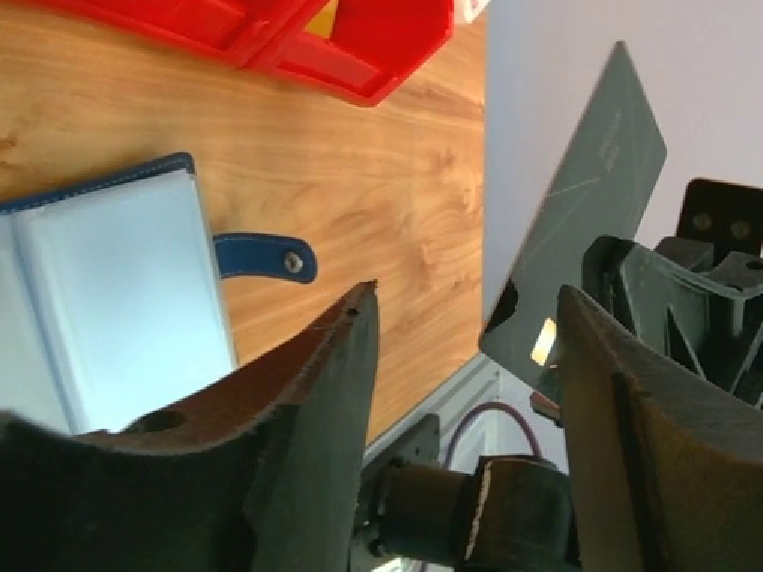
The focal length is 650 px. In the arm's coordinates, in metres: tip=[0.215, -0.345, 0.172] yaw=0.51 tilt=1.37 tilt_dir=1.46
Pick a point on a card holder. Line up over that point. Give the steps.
Card holder: at (36, 310)
Going straight down, the gripper lands at: (465, 295)
Offset right in the picture ~ 0.013 m (measured parallel to the ground, though from here the point appears left of the landing spot)
Offset up in the picture ~ -0.013 m
Picture right, in the arm's axes = (cos(yaw), sin(yaw)) = (cos(0.51), sin(0.51)) = (0.873, 0.488)
Picture up, in the arm's axes = (-sin(yaw), cos(yaw)) = (-0.488, 0.873)
Move = offset right * picture right + offset up * picture up = 0.013 * (0.873, 0.488) + (-0.013) * (-0.488, 0.873) = (0.018, -0.005) m
New position = tip + move = (0.215, -0.345) + (0.018, -0.005) = (0.233, -0.350) m
Distance to move = sqrt(0.018**2 + (-0.005)**2) = 0.019 m
Lined up already (within 0.02 m)? 0.019 < 0.02, so yes
